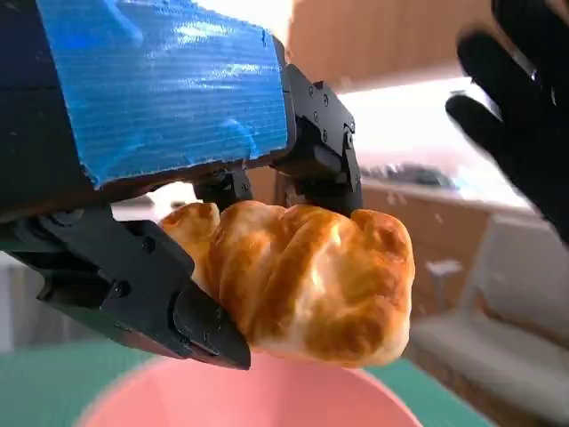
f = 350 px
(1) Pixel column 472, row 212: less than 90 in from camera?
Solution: yep
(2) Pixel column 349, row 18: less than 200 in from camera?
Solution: yep
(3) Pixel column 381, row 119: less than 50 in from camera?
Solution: nope
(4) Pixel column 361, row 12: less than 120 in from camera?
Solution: yep
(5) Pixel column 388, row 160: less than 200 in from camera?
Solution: yep
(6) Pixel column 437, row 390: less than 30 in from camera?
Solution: yep
